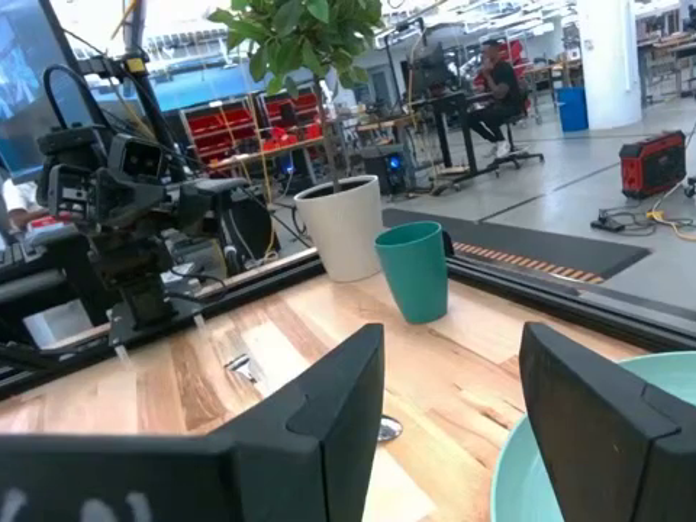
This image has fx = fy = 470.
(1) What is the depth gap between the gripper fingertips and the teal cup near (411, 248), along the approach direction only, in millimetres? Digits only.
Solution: 383
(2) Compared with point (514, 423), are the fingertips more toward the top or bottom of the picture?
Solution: top
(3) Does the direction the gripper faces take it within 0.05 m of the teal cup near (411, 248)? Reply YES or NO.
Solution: NO
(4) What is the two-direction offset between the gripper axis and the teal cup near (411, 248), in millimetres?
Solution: left: 10, then down: 105
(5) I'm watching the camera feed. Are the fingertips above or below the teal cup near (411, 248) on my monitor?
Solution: below
